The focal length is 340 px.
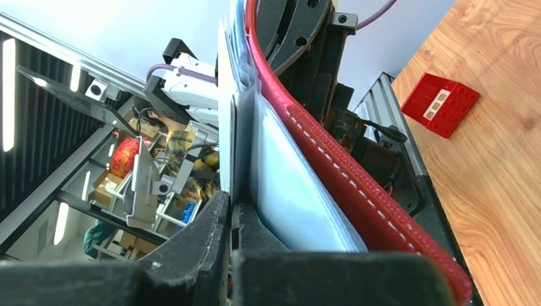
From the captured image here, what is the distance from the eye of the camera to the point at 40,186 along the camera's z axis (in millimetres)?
4015

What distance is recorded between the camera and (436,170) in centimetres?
43.3

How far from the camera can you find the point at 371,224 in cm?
8.5

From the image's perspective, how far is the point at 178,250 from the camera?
81mm

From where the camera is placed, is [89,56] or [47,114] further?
[47,114]

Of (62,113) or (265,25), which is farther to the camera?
(62,113)

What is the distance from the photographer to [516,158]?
0.334 meters

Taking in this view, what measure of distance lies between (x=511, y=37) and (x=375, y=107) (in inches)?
11.45

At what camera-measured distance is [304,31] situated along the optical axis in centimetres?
23.0

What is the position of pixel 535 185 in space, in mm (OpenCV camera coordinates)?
(223, 28, 304)

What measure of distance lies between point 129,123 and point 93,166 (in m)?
4.033

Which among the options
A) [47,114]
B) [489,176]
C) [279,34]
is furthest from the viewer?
[47,114]

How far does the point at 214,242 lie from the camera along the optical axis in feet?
0.290

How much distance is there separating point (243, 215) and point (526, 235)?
0.284 metres

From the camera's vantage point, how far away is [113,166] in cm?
426.2

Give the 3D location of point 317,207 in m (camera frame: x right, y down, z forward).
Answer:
(0.012, 0.014, 0.087)

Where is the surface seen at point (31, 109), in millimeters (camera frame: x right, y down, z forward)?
(-2562, -464, 3483)

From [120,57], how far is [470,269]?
788mm

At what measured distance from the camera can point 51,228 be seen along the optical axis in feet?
13.342

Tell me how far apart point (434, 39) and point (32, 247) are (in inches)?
187.16

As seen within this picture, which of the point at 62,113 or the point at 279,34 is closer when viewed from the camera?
the point at 279,34

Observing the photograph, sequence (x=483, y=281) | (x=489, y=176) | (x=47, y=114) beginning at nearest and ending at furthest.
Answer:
(x=483, y=281) → (x=489, y=176) → (x=47, y=114)

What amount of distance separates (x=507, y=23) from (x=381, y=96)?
10.91 inches
